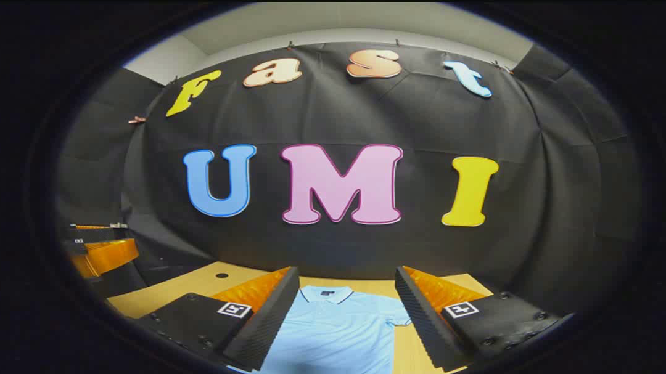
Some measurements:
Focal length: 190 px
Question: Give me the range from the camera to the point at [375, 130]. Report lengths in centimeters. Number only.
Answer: 51

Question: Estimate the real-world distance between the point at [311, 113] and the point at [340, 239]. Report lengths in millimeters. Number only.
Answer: 459

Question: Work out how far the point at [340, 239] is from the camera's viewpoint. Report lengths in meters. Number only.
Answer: 0.59

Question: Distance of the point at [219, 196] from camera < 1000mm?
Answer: yep

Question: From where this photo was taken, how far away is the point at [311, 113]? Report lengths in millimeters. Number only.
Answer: 520

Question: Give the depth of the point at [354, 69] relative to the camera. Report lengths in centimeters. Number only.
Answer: 48

